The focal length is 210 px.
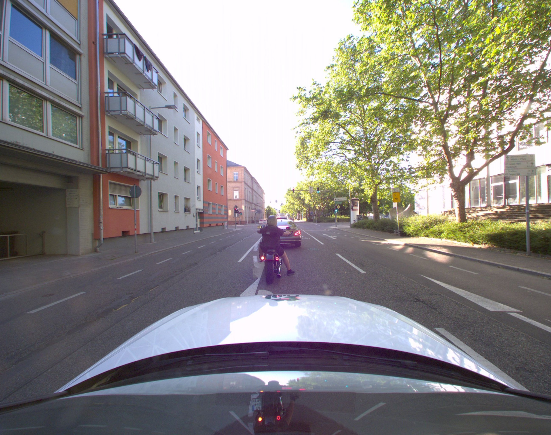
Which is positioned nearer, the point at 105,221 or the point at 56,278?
the point at 56,278

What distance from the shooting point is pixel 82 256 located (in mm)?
8773

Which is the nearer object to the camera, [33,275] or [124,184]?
[33,275]

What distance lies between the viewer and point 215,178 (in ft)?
86.8

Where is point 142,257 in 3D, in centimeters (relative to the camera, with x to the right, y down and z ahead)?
(-589, 177, 888)

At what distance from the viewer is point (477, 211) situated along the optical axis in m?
17.6

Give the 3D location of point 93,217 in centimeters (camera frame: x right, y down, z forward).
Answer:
(-854, 5, 949)

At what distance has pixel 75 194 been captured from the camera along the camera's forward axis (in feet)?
29.1

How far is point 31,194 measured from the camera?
357 inches

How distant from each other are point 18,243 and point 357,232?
2183 centimetres

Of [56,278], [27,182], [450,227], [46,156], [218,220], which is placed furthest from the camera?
[218,220]

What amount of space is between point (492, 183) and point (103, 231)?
33005 mm

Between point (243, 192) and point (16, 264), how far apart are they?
138ft

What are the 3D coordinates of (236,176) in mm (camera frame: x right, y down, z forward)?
(-10118, -9314, 48995)

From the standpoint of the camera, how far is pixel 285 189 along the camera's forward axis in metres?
75.6

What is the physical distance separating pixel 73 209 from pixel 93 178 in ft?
5.23

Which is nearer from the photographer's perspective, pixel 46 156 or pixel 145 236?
pixel 46 156

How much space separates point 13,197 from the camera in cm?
908

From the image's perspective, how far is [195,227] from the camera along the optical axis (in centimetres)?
2008

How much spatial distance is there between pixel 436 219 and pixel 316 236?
8044 mm

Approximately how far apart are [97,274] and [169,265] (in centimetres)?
195

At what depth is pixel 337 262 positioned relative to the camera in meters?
6.97

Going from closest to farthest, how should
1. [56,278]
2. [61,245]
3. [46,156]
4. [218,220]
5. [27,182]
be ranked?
[56,278], [46,156], [27,182], [61,245], [218,220]
